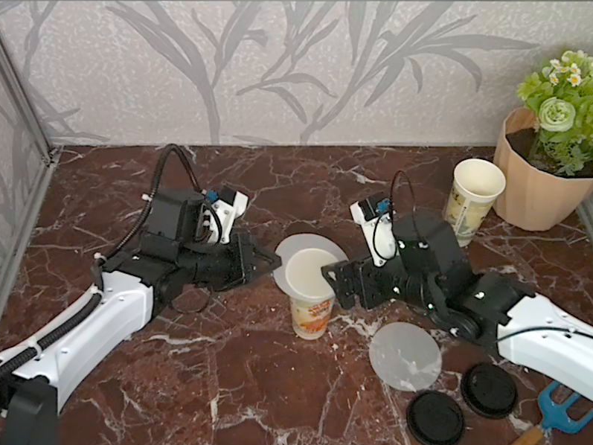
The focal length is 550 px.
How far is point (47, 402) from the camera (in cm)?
43.7
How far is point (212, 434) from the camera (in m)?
0.842
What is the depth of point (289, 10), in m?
1.019
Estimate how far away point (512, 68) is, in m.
1.125
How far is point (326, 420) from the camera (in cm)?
85.5
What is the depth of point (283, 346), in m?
0.938
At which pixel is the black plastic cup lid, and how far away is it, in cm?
(436, 423), 83.5 cm
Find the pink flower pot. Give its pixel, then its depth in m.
(528, 195), 0.993 m
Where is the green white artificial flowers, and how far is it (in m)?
(584, 114), 0.879 m
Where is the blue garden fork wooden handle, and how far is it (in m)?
(555, 417), 0.849 m
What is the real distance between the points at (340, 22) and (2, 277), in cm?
82.6
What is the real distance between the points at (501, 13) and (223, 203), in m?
0.655
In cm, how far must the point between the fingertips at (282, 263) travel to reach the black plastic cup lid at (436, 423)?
34.0
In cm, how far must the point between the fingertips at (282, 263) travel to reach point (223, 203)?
12.9
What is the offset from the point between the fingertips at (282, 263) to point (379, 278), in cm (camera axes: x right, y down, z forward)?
12.7, 0.7, -10.9
